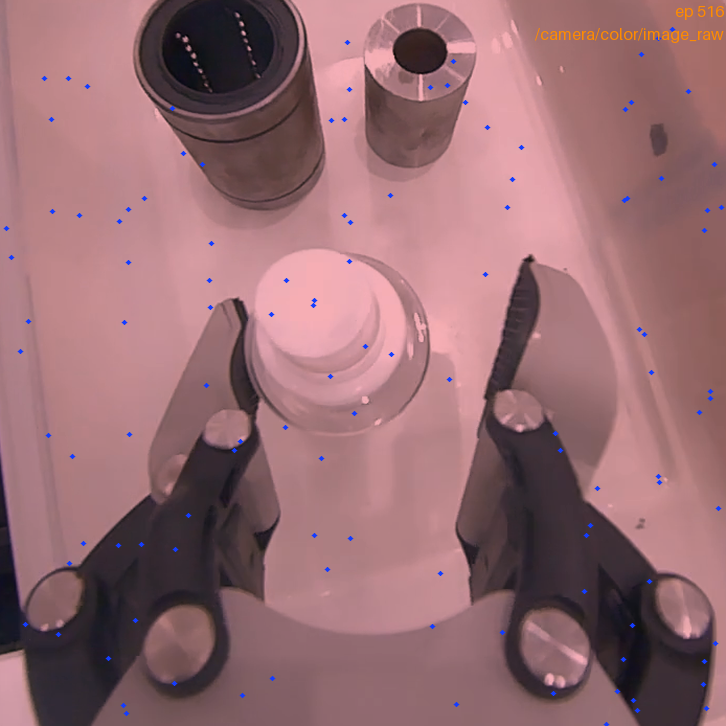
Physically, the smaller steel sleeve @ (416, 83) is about 6 centimetres in length.
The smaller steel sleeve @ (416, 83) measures 4 centimetres across.
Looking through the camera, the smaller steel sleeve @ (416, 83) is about 17 centimetres away.
